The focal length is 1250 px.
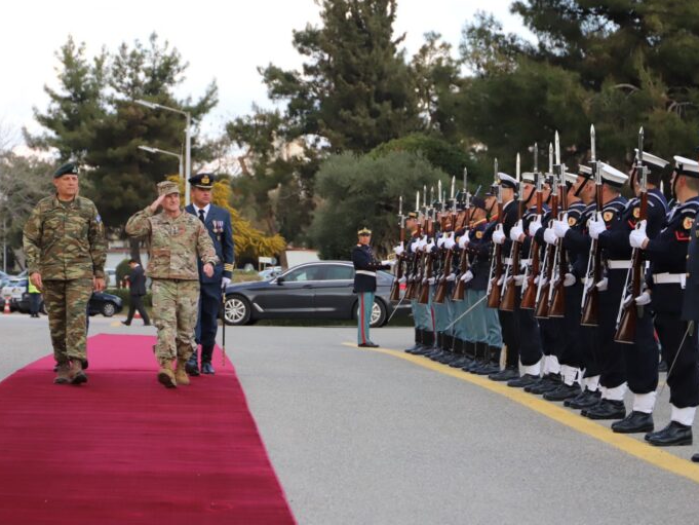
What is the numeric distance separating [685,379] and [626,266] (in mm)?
1409

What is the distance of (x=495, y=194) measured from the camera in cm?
1357

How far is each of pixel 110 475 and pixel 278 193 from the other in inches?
2671

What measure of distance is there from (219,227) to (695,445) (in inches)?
213

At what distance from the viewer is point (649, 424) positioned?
29.9 feet

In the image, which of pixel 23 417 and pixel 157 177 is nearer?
pixel 23 417

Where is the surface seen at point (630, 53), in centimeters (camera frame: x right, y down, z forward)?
(764, -566, 3405)

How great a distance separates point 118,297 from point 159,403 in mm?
32304

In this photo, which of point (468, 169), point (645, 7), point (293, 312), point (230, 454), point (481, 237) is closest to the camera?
point (230, 454)

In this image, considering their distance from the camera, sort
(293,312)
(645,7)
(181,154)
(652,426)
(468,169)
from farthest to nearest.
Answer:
(181,154) > (468,169) > (645,7) > (293,312) > (652,426)

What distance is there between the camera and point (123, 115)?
66.4m

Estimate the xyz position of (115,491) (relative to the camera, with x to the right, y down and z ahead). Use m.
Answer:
(-1.19, 1.16, 6.35)

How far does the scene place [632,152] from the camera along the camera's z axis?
33.0 metres

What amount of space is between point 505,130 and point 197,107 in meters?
36.4

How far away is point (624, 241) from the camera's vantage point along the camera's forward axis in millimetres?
9303

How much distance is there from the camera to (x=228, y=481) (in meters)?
6.75

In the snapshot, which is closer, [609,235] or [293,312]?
[609,235]

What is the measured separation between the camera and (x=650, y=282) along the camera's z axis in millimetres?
8718

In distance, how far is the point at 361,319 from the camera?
61.0 ft

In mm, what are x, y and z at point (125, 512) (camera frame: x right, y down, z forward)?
(-1049, 1169, 5860)

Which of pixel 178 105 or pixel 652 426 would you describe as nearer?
pixel 652 426

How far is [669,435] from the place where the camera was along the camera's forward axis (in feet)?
27.8

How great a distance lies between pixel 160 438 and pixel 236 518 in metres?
2.37
